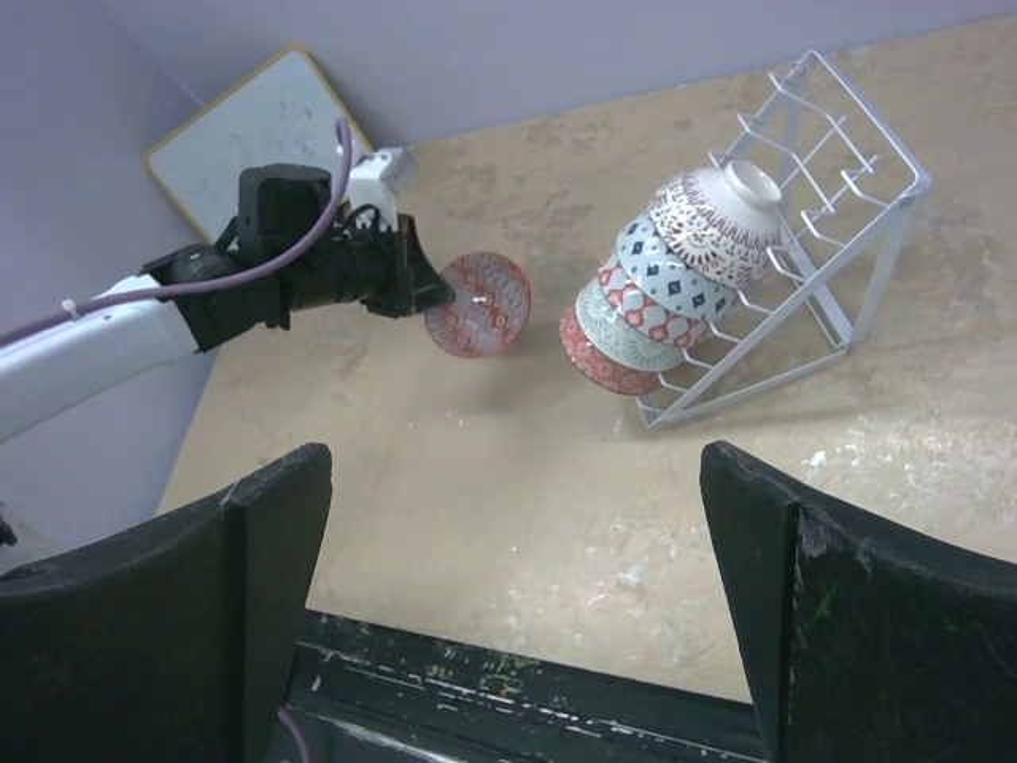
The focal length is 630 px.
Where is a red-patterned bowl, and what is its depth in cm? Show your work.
Location: (482, 325)
Opposite edges: (459, 356), (501, 256)
Apparent size = √((501 − 459)² + (356 − 256)²) = 108 px
Real size ≈ 11.8 cm
Distance from the camera = focal length × real size / apparent size = 630 × 11.8 / 108 = 68.8 cm
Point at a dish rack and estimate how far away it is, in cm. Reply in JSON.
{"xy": [693, 404], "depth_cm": 60.8}
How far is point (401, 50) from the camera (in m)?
0.843
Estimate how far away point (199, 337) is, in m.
0.468
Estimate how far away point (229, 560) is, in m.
0.099
